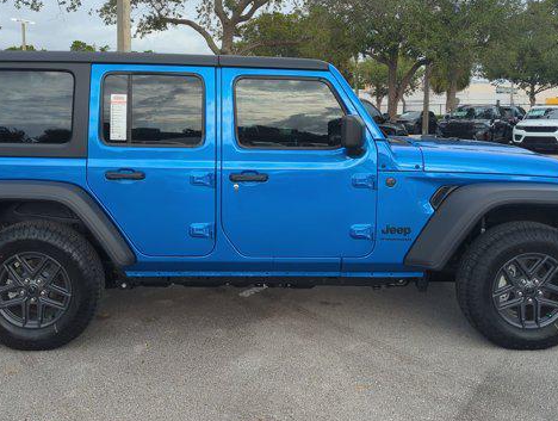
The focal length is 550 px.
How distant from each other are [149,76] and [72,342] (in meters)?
1.83

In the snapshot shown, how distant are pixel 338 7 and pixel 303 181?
14866 millimetres

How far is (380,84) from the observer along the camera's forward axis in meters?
55.2

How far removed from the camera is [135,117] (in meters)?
3.46

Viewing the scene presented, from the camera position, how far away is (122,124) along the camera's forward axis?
3.45 metres

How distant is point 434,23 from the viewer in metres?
19.6

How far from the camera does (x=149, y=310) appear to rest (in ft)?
14.0

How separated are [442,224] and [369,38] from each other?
19565 mm

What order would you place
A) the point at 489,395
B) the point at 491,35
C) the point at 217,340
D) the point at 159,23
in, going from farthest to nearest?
the point at 491,35
the point at 159,23
the point at 217,340
the point at 489,395

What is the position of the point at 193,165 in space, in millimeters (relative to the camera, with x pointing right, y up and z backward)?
(-539, 287, -3449)

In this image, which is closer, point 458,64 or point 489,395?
point 489,395

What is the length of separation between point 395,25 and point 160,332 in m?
18.0

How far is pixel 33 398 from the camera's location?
9.77ft

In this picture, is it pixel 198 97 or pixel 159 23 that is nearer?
pixel 198 97

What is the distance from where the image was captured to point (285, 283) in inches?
146

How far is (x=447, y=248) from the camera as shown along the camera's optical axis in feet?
11.4

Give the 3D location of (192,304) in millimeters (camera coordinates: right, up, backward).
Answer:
(-689, -747, -4390)

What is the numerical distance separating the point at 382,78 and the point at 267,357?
52210 mm

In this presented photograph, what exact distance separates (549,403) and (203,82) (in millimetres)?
2714

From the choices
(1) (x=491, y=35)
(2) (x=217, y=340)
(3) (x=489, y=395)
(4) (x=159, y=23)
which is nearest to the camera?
(3) (x=489, y=395)

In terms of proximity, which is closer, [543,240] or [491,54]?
[543,240]

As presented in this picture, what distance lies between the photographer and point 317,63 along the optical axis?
355cm

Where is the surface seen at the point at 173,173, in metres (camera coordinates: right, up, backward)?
(-0.66, 0.23, -3.43)
